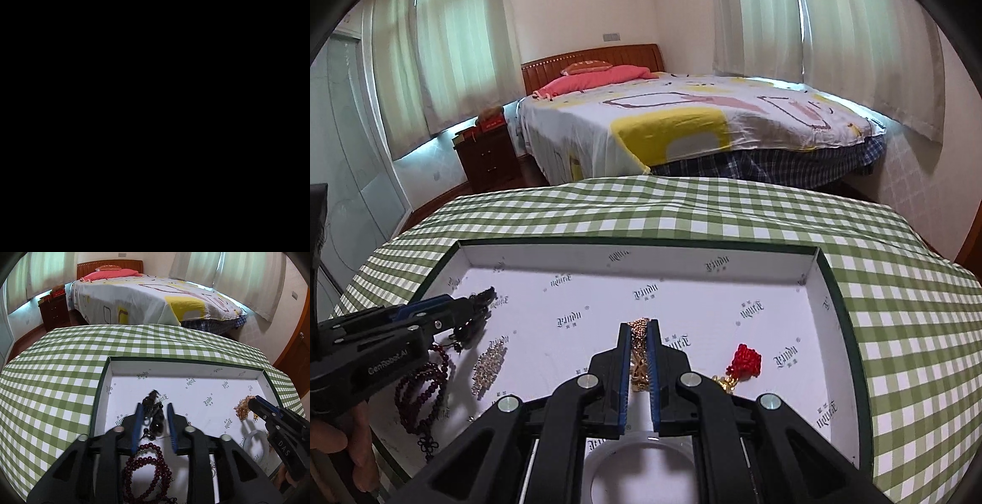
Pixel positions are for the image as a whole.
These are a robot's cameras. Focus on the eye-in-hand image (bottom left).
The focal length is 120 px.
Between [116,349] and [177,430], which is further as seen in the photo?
[116,349]

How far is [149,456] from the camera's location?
4.07 inches

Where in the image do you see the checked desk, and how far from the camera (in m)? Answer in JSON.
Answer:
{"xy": [58, 368], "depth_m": 0.171}

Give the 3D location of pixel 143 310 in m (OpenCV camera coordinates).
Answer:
(-0.040, -0.231, 0.364)

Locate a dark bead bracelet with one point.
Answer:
(154, 419)

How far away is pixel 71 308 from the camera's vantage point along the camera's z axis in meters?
1.419

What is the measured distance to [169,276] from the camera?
1.464m

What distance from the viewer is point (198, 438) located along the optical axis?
0.065m

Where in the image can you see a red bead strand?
[147,469]

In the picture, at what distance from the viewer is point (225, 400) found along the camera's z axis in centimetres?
17.0

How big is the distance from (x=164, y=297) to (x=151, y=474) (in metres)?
0.414

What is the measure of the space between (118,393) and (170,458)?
0.106m

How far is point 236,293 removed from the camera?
0.914 m

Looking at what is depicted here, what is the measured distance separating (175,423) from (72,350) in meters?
0.242

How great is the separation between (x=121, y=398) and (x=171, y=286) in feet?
2.359

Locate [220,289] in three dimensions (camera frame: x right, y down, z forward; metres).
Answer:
(0.857, -1.151, 1.059)

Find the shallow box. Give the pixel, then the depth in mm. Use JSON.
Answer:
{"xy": [193, 365], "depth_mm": 176}

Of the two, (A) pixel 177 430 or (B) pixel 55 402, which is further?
(B) pixel 55 402

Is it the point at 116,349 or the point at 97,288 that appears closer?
the point at 116,349

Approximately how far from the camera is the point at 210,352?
0.763 ft

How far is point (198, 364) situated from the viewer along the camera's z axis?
0.573ft
